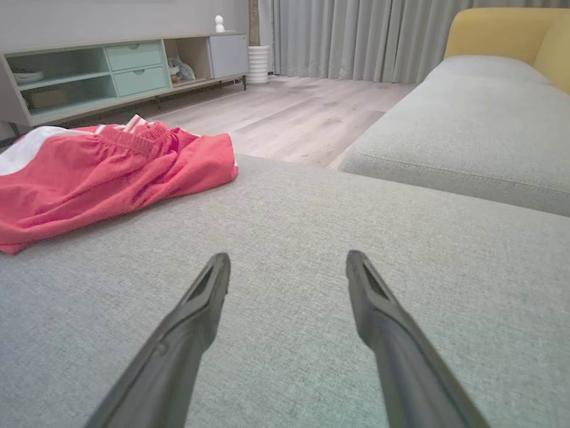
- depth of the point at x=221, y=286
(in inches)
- Approx. 3.7 inches
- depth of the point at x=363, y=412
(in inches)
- Approx. 5.4 inches
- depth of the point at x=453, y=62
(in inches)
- Approx. 70.4 inches
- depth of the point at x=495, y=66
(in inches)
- Approx. 62.1 inches
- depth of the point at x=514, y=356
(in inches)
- Approx. 6.1 inches
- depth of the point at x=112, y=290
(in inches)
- Approx. 8.4 inches
